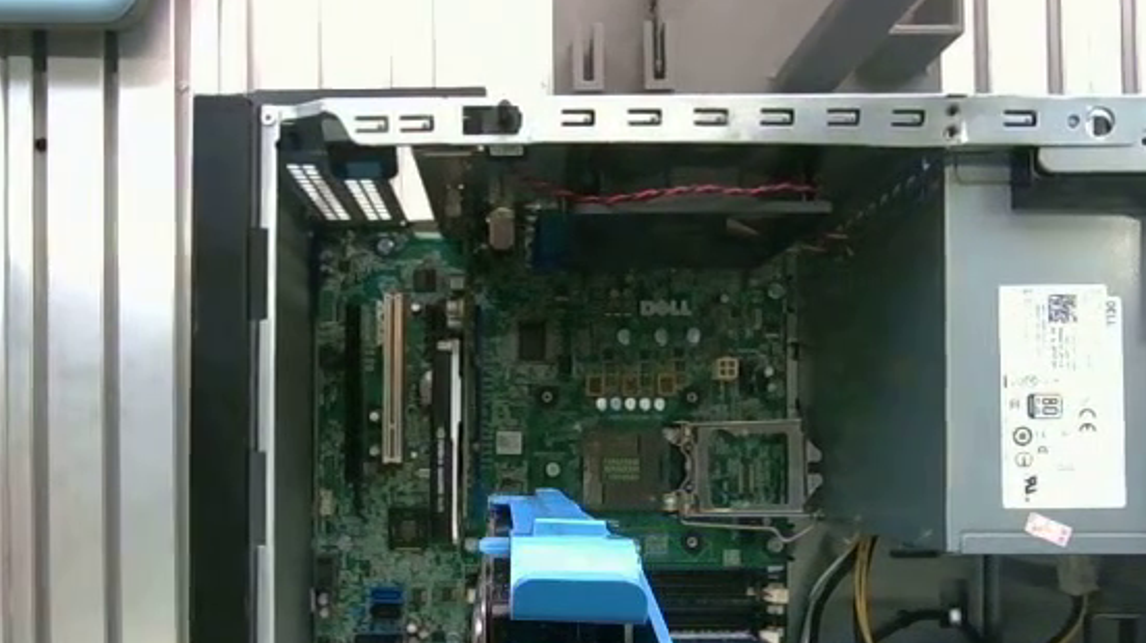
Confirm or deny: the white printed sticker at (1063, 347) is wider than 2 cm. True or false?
true

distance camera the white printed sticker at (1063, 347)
It's 28.4 cm away.

